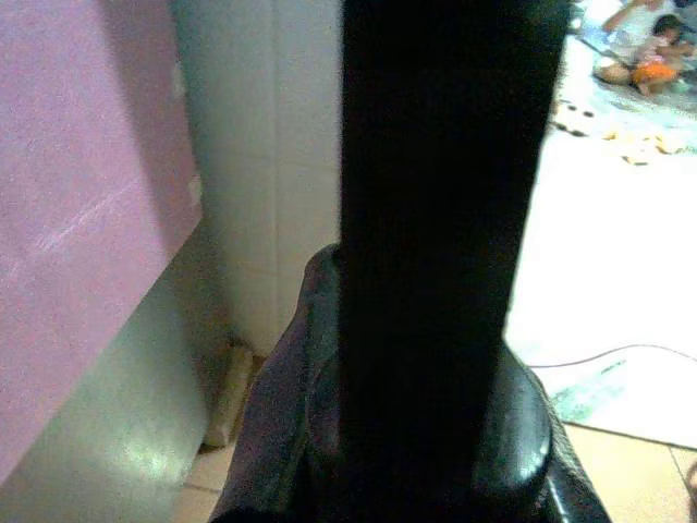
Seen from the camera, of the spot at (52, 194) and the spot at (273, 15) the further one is the spot at (273, 15).
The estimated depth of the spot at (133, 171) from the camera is 40.7 cm.
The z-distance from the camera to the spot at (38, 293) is 31.3 cm.
